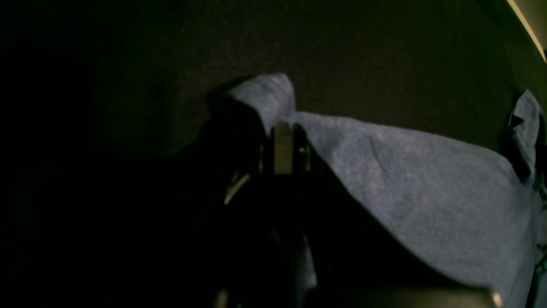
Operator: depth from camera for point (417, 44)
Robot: about 214 mm
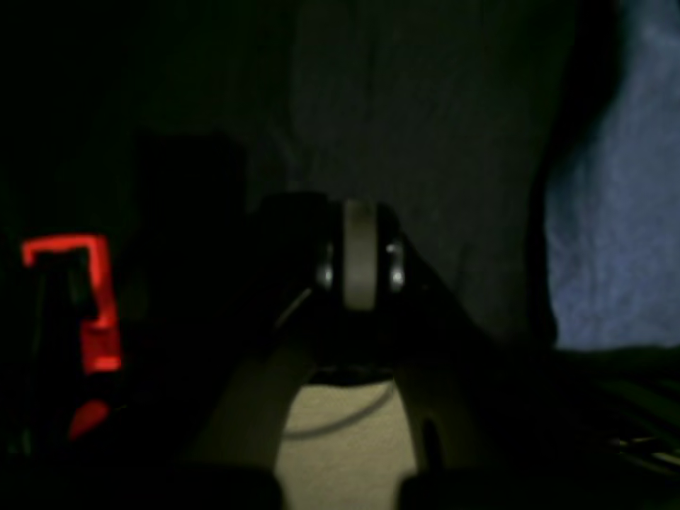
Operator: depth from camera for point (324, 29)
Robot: about 165 mm
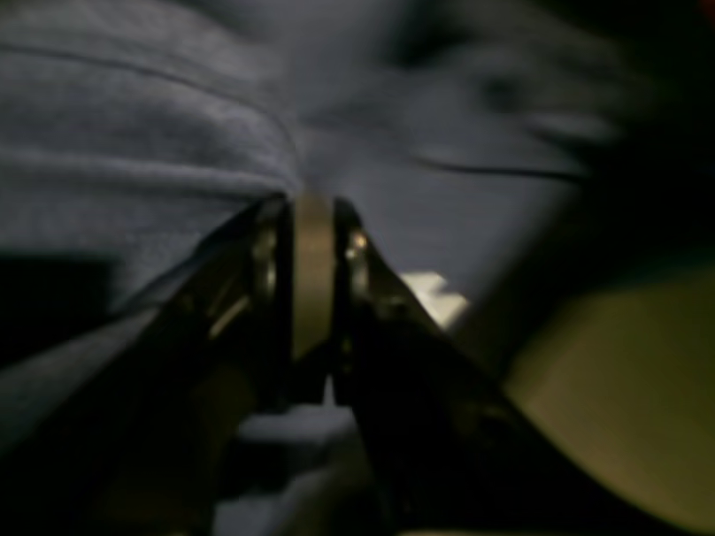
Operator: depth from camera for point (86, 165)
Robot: about 154 mm
